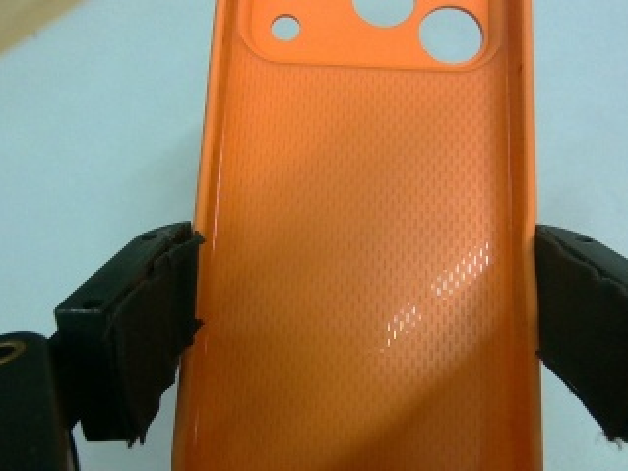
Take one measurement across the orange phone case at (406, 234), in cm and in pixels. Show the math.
Actual size ≈ 6.8 cm
Edge pixels: (203, 234), (532, 234)
Apparent size = 532 − 203 = 329 px
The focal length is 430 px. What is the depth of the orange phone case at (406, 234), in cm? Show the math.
Depth = focal length × actual size ÷ apparent size = 430 × 6.8 ÷ 329 = 8.9 cm
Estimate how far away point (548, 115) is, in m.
0.201
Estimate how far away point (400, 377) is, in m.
0.087
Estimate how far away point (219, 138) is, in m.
0.094
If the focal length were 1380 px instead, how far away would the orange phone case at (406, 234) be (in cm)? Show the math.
Depth = focal length × actual size ÷ apparent size = 1380 × 6.8 ÷ 329 = 28.5 cm
